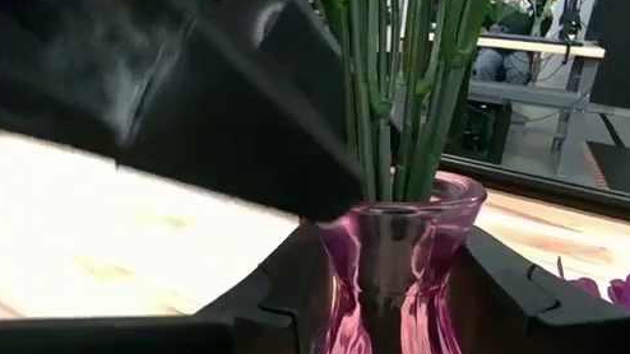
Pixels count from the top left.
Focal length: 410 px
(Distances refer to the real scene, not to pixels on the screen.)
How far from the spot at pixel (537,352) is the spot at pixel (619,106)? 582.3 centimeters
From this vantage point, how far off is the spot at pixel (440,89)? 8.7 centimeters
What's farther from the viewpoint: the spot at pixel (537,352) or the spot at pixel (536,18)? the spot at pixel (536,18)
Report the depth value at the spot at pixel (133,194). 37.6 centimeters
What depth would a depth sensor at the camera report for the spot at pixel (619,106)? 457.0 centimeters
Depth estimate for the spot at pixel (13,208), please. 34.6 centimeters
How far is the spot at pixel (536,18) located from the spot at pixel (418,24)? 333.2 centimeters
